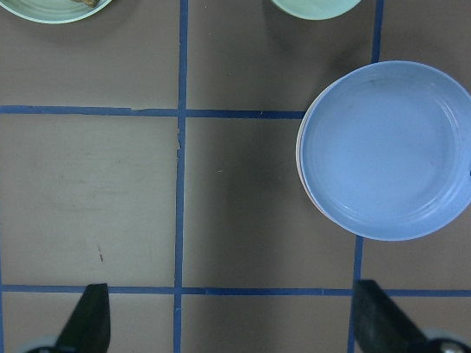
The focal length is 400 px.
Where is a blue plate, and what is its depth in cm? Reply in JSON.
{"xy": [383, 141], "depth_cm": 51.2}
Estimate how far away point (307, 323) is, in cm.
54.9
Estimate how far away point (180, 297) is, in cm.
54.1
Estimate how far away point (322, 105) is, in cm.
49.0
